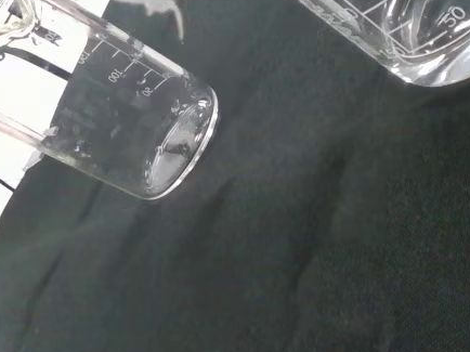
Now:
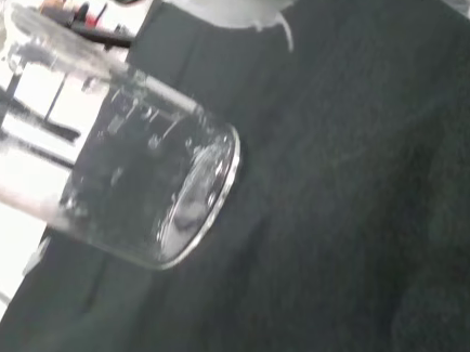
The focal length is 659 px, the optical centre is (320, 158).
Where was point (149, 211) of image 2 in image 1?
[141, 157]
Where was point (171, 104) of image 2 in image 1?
[162, 66]
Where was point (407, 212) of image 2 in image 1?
[321, 205]
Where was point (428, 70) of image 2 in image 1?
[355, 96]
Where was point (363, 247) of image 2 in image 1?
[290, 223]
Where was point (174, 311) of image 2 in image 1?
[156, 237]
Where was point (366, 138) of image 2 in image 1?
[307, 136]
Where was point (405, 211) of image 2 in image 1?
[320, 204]
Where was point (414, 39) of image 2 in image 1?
[351, 63]
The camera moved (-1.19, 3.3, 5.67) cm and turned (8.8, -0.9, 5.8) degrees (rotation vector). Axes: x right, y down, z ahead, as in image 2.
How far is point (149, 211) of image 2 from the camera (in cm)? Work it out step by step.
Same point in image 1: (141, 157)
Lens distortion: small
With the camera's turn undone = (141, 157) rotated by (-8.8, 0.9, -5.8) degrees = (156, 276)
Disparity in y = 276 - 211 = 65 px
Pixels from centre = 276 - 158 = 118 px
Depth = (focal length × move down - pixels from centre × move ahead) / disparity = (659 × 3.3 - 118 × 5.67) / 65 = (2174.7 - 669.06) / 65 = 1505.64 / 65 = 23.2 cm
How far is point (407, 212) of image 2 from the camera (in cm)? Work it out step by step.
Same point in image 1: (321, 205)
Lens distortion: small
With the camera's turn undone = (321, 205) rotated by (-8.8, 0.9, -5.8) degrees = (342, 308)
Disparity in y = 308 - 212 = 96 px
Pixels from centre = 308 - 158 = 150 px
Depth = (focal length × move down - pixels from centre × move ahead) / disparity = (659 × 3.3 - 150 × 5.67) / 96 = (2174.7 - 850.5) / 96 = 1324.2 / 96 = 13.8 cm
